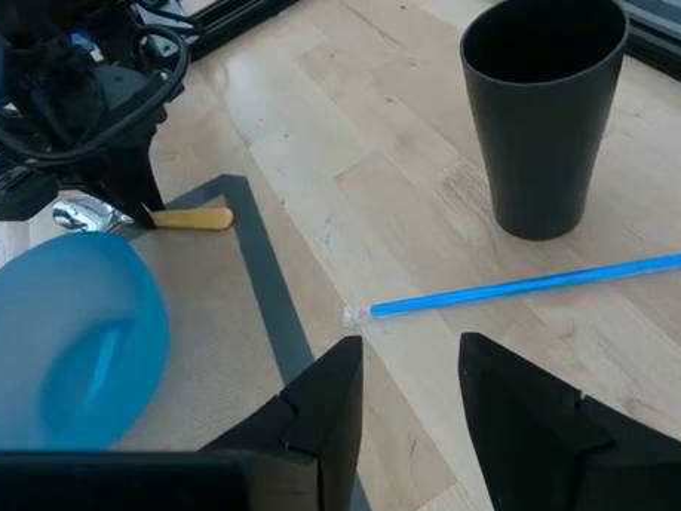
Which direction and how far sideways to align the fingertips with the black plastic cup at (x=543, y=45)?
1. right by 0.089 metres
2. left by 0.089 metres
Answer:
1.
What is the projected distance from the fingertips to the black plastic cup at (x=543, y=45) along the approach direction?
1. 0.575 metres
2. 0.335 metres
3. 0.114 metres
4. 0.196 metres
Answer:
4.
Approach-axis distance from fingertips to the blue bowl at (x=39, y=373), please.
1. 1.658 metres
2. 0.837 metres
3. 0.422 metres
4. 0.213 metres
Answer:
4.
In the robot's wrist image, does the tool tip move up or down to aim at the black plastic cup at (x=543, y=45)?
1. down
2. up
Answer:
2.
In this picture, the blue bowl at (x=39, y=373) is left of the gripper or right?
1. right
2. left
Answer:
2.
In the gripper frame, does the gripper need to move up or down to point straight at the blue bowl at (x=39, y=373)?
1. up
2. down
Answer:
2.
